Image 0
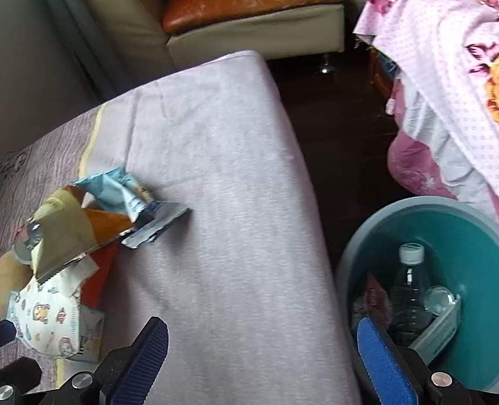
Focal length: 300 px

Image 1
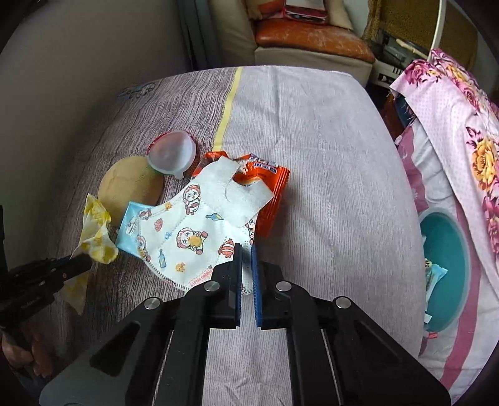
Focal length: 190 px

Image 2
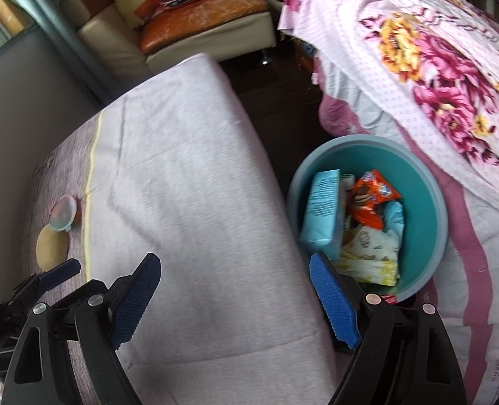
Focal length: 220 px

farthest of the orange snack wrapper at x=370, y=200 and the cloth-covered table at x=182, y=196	The orange snack wrapper
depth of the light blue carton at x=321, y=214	25 centimetres
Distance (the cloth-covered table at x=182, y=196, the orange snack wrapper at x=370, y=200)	27 centimetres
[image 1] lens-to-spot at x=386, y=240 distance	16 centimetres
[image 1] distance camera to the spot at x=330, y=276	15 centimetres
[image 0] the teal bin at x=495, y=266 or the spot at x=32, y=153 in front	The teal bin at x=495, y=266
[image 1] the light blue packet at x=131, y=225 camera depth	15 centimetres
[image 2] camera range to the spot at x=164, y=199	25 centimetres
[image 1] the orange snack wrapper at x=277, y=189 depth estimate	17 centimetres
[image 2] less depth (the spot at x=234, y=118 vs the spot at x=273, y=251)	The spot at x=273, y=251
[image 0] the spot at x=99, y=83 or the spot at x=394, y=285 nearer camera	The spot at x=394, y=285
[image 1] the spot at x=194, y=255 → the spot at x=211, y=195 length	5 centimetres
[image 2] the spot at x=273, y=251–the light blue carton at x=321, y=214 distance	9 centimetres
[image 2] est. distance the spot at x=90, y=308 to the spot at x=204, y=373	16 centimetres
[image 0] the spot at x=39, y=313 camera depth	20 centimetres
